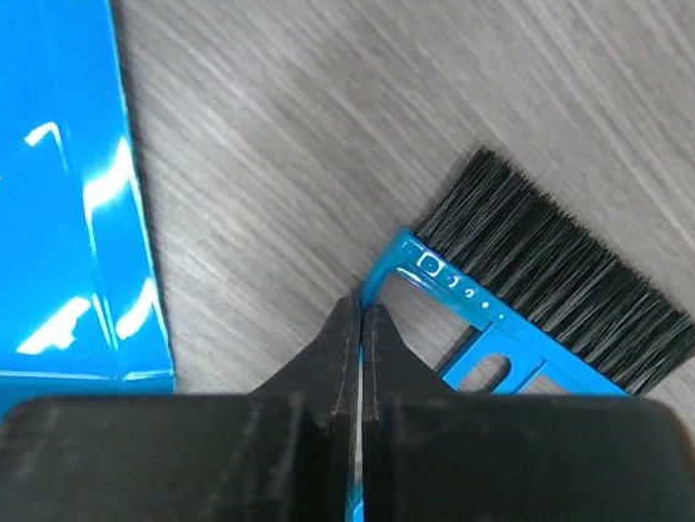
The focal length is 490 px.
Measured in 3D, the distance from the blue dustpan seen at (43, 176) to the point at (99, 143) is 0.7 inches.
The depth at the blue brush seen at (557, 295) is 6.0 inches.
The blue dustpan seen at (43, 176) sits 5.1 inches from the camera.
The estimated depth of the point at (472, 97) from the camera is 5.2 inches.
The point at (0, 149) has a depth from the camera of 5.0 inches.
The distance between the lens and the point at (383, 26) is 4.9 inches.
Along the optical axis, the point at (494, 321) is offset behind the point at (99, 143) by 1.0 inches.
